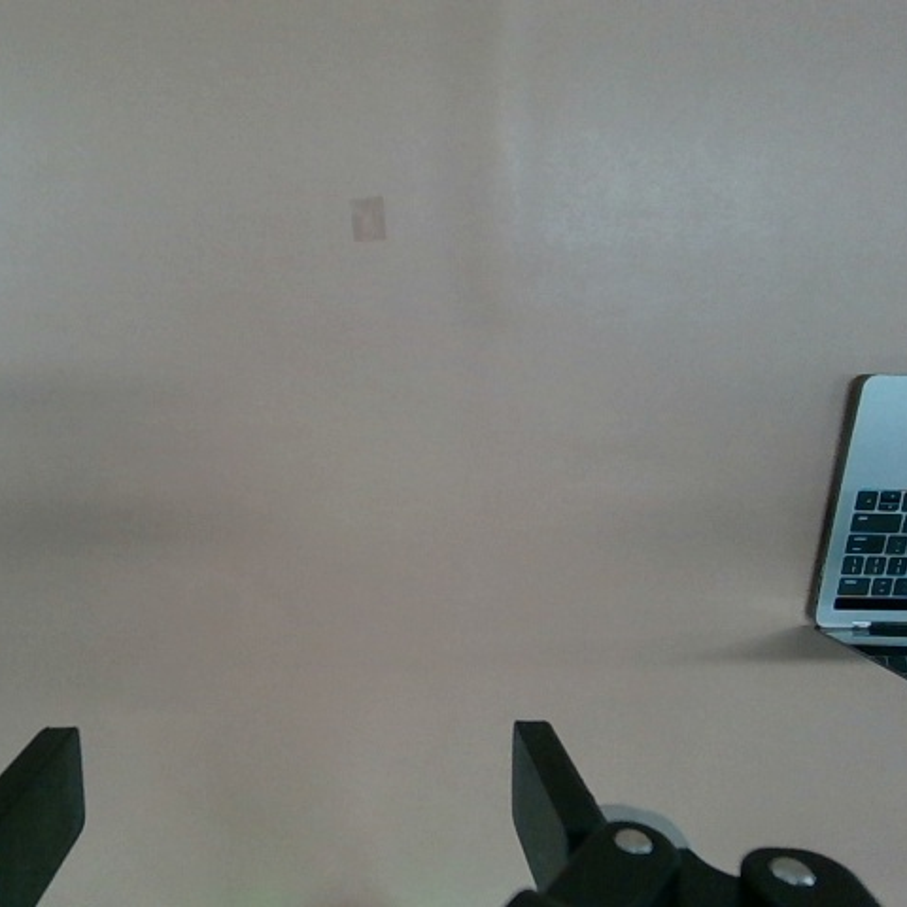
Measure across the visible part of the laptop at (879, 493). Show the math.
Actual size: about 22.6 cm
Opposite edges: (879, 375), (879, 662)
Size in the image = 662 - 375 = 287 px
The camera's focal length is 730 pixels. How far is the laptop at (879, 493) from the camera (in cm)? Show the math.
Distance from the camera = focal length * actual size / size in the image = 730 * 22.6 / 287 = 57.5 cm
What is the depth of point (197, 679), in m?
0.60
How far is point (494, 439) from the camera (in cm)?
56.2
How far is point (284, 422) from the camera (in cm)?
55.5
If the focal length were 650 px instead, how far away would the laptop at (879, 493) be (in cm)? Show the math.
Distance from the camera = focal length * actual size / size in the image = 650 * 22.6 / 287 = 51.2 cm
